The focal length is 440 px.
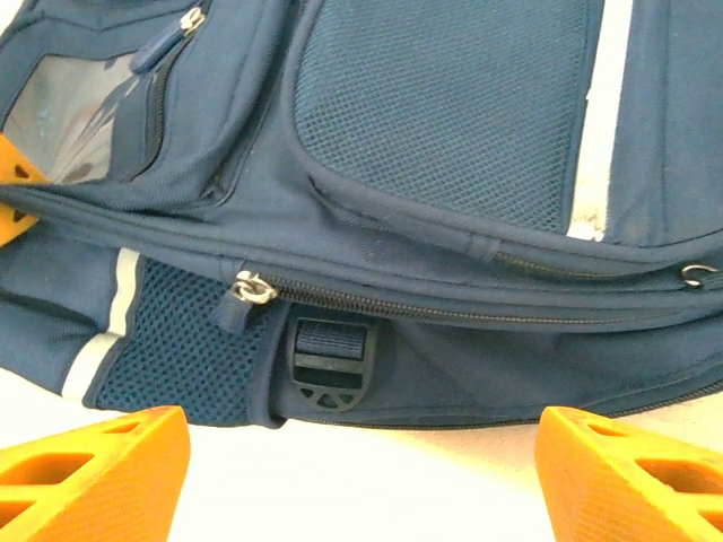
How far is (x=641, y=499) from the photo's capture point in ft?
0.198

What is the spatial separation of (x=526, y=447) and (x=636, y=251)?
0.106m

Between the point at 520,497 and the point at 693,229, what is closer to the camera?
the point at 693,229

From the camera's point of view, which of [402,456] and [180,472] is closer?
[180,472]

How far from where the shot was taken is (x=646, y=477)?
6.4cm

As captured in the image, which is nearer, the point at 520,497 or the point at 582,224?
the point at 582,224

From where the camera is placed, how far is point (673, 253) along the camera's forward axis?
125 mm

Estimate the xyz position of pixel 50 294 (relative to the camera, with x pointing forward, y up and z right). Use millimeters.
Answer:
(177, -10, -127)

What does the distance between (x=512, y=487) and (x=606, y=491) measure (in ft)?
0.431

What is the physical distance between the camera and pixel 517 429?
0.633 ft

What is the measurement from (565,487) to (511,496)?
0.118 m

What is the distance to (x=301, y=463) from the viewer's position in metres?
0.194

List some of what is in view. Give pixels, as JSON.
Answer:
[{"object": "buckle", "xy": [331, 365]}]

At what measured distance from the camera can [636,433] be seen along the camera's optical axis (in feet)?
0.257

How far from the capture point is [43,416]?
21.0 centimetres

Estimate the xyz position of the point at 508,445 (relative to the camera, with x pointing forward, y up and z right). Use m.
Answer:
(0.191, -0.077, 0.063)

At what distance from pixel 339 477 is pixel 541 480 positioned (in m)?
0.118

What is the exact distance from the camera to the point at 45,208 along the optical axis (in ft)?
0.513
